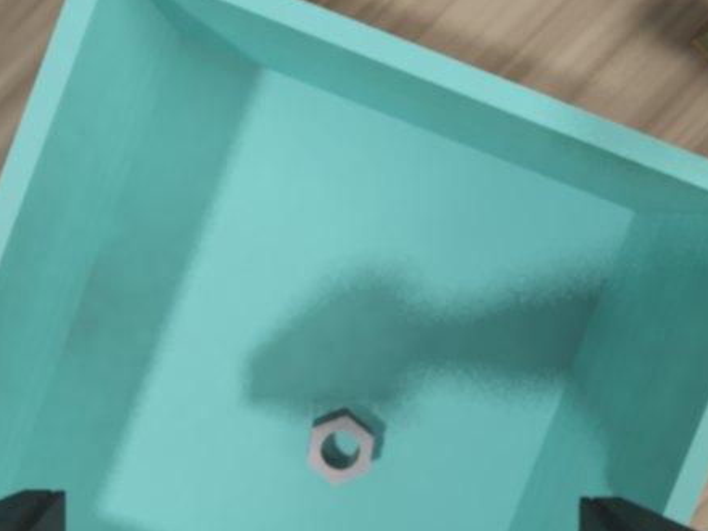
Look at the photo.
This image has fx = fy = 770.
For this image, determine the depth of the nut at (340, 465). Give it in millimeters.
206
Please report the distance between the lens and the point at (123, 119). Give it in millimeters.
178
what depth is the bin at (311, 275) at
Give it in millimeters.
206
